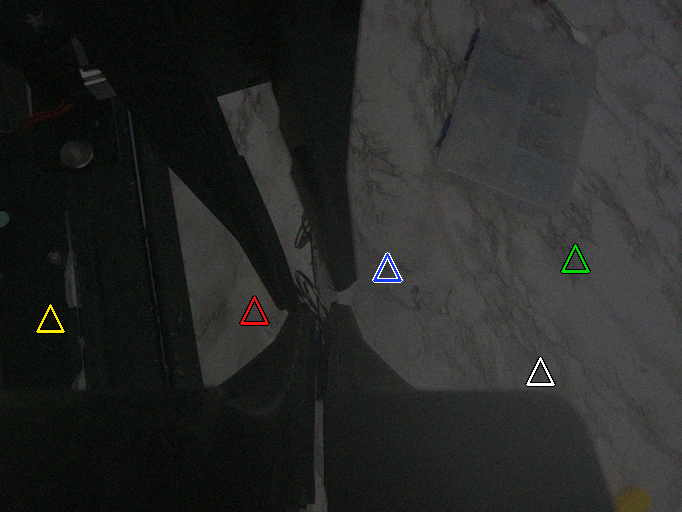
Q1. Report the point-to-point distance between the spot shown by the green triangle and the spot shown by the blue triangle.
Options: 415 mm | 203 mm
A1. 203 mm

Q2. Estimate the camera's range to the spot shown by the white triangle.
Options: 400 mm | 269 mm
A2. 400 mm

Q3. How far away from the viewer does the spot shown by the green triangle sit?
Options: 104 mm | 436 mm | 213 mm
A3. 436 mm

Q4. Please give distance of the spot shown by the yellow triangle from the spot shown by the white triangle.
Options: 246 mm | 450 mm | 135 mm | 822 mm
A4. 450 mm

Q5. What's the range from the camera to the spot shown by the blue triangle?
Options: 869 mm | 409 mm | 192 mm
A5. 409 mm

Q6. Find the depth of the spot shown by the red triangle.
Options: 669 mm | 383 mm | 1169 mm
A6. 383 mm

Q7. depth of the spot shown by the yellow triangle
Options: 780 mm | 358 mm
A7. 358 mm

